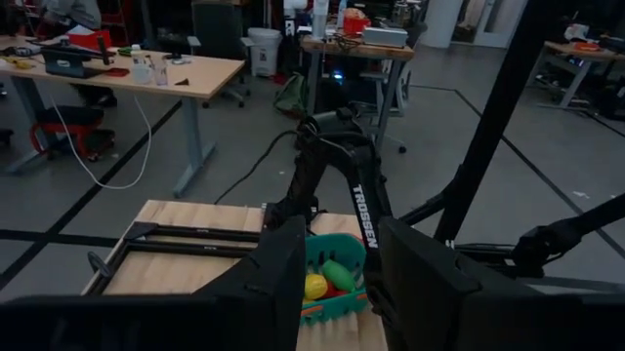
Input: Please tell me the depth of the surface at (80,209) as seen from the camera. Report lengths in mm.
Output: approx. 2058mm
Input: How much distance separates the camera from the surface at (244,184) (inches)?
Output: approx. 97in
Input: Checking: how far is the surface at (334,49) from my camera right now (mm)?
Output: approx. 2196mm
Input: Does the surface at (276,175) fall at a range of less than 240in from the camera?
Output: yes
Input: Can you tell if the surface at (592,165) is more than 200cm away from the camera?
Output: yes
